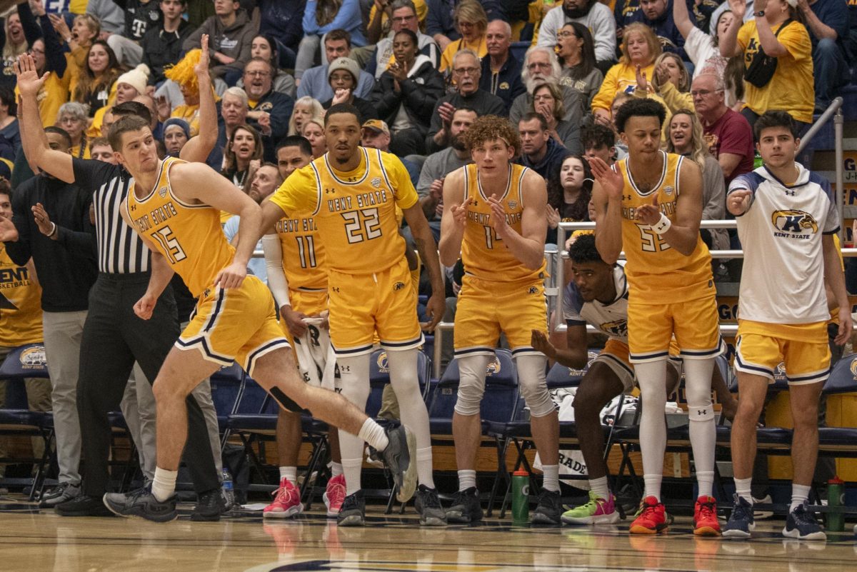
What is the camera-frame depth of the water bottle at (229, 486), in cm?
1584.4
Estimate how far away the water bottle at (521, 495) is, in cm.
1443.0
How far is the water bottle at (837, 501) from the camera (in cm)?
1380.5
